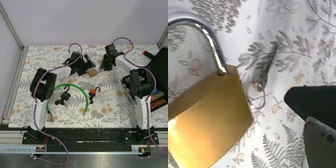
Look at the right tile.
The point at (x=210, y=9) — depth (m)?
0.169 meters, roughly.
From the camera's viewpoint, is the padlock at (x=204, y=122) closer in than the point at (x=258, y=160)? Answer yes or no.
yes
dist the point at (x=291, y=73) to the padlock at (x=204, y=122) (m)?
Straight line: 0.122 meters.
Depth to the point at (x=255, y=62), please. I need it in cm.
The camera is 21.6 centimeters from the point at (x=255, y=62).
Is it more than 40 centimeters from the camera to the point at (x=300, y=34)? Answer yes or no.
no
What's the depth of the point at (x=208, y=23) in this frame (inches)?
Close to 6.7 inches.
